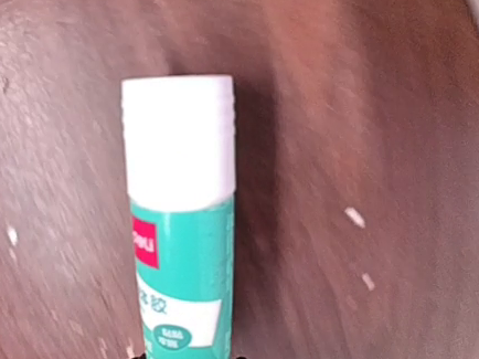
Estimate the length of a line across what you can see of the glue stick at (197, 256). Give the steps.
True span ~ 1.8 cm
Edge pixels: (135, 259), (232, 255)
Span in pixels = sqrt((232 - 135)**2 + (259 - 255)**2) = 97 px
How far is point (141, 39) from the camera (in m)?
0.079
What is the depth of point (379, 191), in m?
0.087
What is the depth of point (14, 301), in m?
0.101
